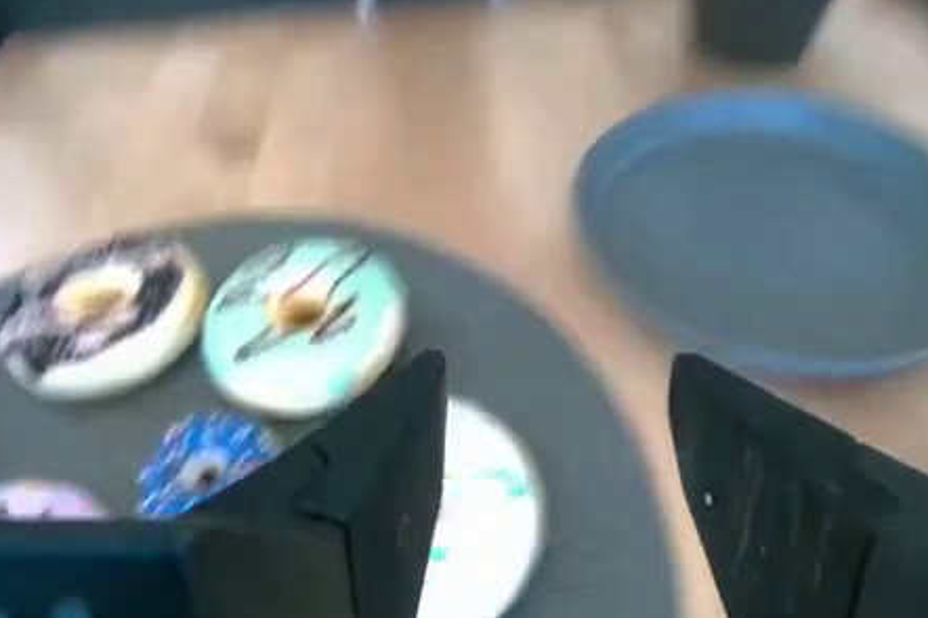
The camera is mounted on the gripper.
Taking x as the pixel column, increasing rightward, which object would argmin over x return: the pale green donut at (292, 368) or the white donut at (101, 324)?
The white donut.
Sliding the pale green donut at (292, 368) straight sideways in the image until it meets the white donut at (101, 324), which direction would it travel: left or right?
Left.
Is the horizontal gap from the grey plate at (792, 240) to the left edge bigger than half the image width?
Yes.
